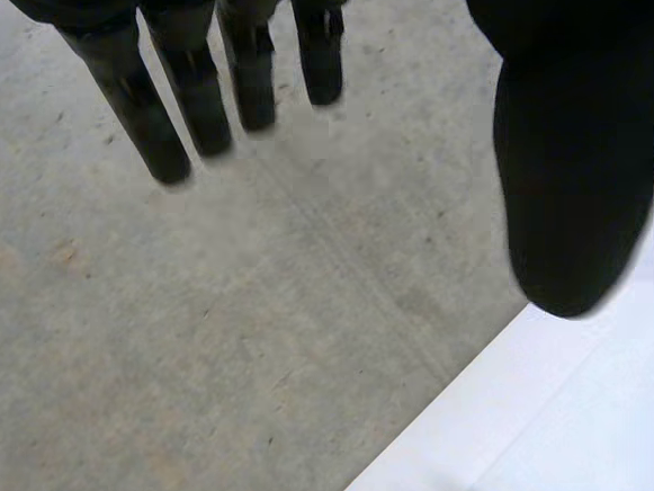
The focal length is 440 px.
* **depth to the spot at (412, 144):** 23.2 inches
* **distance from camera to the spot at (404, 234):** 22.4 inches
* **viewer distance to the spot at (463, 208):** 23.2 inches
